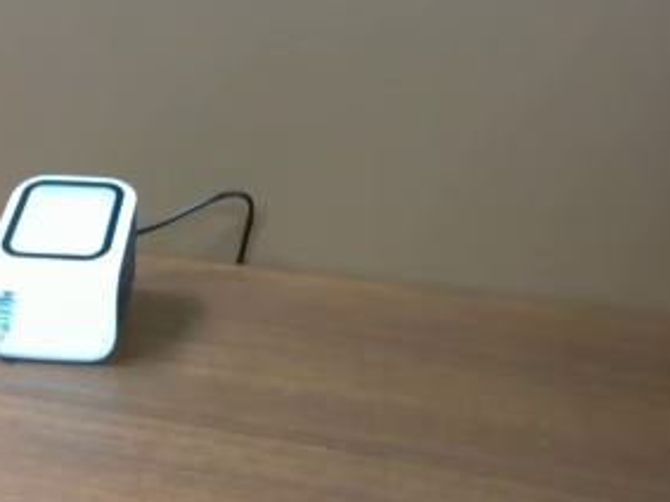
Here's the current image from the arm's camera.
farther target (point (x=503, y=446), point (x=588, y=34))	point (x=588, y=34)
lens-to-point (x=488, y=1) distance	55.2 cm
camera depth of point (x=114, y=470)	38.4 cm
distance point (x=114, y=470) to point (x=140, y=247)	29.7 cm
distance camera to point (x=192, y=408)	44.2 cm
